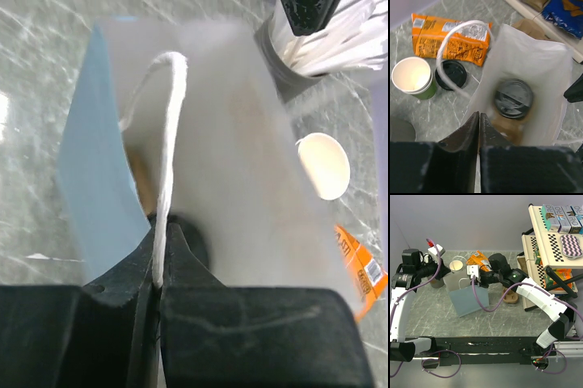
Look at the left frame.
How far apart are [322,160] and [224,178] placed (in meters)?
0.210

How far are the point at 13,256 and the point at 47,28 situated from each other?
1.041 ft

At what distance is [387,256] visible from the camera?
60.9 cm

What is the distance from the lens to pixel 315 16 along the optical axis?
0.494ft

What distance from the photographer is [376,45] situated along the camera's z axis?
36.1 centimetres

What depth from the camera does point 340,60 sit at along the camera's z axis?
38.5 centimetres

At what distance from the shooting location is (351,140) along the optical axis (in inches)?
24.98

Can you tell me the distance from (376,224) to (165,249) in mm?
623

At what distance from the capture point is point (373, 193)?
0.630 m

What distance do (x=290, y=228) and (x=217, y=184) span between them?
0.074 meters

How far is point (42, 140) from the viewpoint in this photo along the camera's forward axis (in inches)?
16.00

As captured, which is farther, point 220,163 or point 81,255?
point 81,255

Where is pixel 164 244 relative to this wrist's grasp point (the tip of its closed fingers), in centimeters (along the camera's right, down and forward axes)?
(0.2, 0.1, -3.4)

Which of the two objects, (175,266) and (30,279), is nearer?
(175,266)

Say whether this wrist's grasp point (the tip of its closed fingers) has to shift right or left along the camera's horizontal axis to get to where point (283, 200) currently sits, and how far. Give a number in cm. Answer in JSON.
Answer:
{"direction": "right", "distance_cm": 7.9}

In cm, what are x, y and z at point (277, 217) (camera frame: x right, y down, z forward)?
(6.4, 1.8, 24.6)

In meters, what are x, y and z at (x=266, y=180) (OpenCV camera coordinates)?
(0.055, -0.010, 0.245)

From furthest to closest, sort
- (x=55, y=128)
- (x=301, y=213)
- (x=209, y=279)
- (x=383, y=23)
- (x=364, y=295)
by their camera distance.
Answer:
(x=364, y=295) → (x=55, y=128) → (x=383, y=23) → (x=301, y=213) → (x=209, y=279)

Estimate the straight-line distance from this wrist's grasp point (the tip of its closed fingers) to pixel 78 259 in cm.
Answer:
28.9

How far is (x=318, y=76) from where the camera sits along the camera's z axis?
16.19 inches

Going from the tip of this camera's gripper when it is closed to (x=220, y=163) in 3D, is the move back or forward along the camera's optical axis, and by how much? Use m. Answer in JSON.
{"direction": "forward", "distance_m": 0.117}

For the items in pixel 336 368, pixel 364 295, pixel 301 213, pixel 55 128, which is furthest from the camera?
pixel 364 295

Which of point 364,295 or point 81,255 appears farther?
point 364,295

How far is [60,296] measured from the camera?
0.107 feet

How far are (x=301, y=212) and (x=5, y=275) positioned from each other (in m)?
0.337

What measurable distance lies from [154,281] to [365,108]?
2.354 feet

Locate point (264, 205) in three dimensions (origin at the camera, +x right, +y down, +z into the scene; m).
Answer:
(0.055, 0.009, 0.252)
